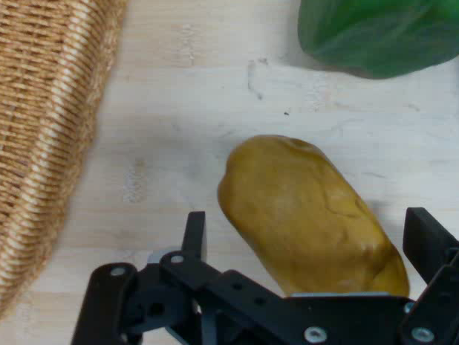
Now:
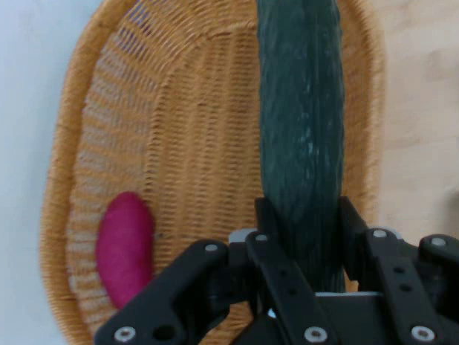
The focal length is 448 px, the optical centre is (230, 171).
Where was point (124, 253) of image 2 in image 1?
out of view
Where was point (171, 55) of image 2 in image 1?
out of view
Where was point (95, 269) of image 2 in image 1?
out of view
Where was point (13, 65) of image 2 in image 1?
out of view
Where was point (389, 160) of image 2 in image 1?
[156, 78]
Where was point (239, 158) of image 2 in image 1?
out of view
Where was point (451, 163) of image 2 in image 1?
[230, 96]
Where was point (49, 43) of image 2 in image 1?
out of view
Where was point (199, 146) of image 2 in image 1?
out of view
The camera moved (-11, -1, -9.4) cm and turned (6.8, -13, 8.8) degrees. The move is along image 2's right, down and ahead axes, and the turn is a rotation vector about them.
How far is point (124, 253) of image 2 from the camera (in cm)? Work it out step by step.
Match in image 1: out of view, so can't triangulate
Depth by eye ≈ 37.1 cm
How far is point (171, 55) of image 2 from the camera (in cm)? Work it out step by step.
Match in image 1: out of view, so can't triangulate
Depth by eye ≈ 43.6 cm
